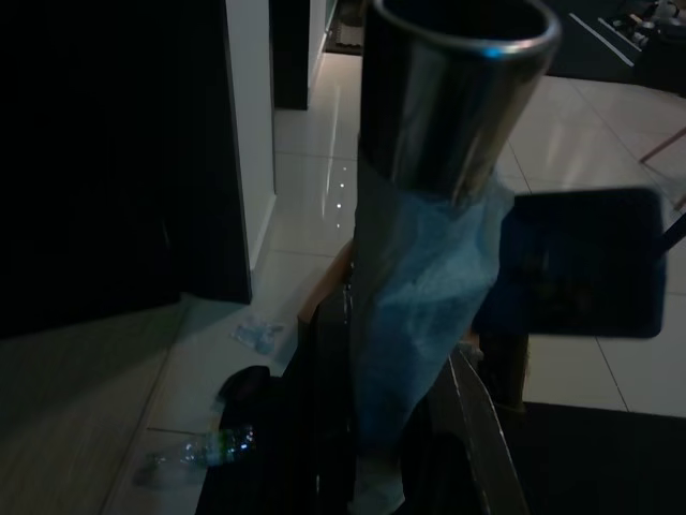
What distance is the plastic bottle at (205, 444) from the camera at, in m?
0.809 m

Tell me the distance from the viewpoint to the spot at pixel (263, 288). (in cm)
107.6 cm

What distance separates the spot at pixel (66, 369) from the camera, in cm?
88.5 cm

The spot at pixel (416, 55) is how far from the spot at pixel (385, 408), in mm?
51 mm

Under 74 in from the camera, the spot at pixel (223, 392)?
yes

